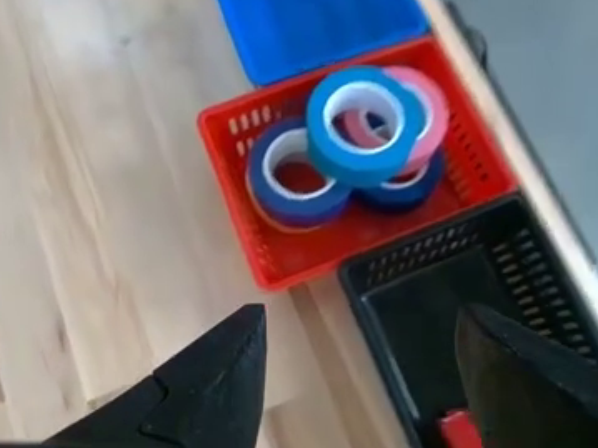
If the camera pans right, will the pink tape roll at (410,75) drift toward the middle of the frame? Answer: Yes
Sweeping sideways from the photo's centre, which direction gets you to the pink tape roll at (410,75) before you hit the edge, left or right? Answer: Right
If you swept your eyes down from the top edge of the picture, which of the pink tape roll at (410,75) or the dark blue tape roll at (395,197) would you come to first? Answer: The pink tape roll
